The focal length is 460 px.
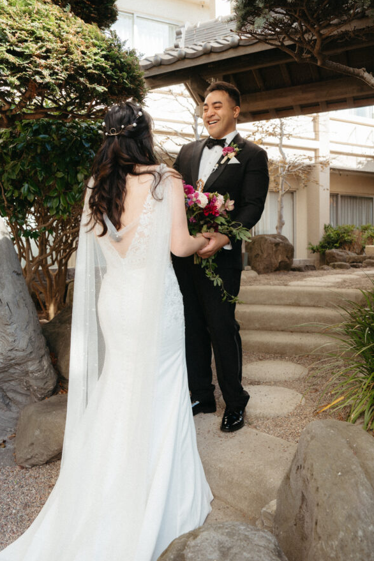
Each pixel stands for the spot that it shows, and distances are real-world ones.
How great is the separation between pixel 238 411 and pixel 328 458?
1.30 metres

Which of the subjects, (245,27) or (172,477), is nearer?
(172,477)

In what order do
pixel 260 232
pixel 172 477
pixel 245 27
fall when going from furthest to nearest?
1. pixel 260 232
2. pixel 245 27
3. pixel 172 477

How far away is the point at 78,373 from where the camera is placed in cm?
260

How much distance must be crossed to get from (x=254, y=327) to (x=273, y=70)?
11.9ft

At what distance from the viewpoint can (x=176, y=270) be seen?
3399mm

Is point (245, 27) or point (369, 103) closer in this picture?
point (245, 27)

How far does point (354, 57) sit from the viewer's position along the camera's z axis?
579cm

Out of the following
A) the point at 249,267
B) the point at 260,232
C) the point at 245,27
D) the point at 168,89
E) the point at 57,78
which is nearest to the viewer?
the point at 57,78

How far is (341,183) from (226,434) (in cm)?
1541

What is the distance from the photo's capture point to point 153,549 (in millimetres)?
2100

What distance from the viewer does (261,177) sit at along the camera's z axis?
3.21 m

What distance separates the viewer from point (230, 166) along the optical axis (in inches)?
126

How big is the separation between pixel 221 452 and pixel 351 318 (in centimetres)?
208

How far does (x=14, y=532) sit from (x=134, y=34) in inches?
520

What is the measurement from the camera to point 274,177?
1442 cm

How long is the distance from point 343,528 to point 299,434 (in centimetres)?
149

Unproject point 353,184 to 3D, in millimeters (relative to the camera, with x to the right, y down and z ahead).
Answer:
(6198, -3556, 17102)

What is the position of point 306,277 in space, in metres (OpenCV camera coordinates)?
(2.28, -0.06, 8.76)

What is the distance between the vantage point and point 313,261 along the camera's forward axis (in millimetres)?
13729

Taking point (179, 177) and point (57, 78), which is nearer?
point (179, 177)

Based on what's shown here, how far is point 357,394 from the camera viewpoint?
10.3ft

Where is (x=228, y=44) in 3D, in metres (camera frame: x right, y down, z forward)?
(0.48, -2.69, 5.25)
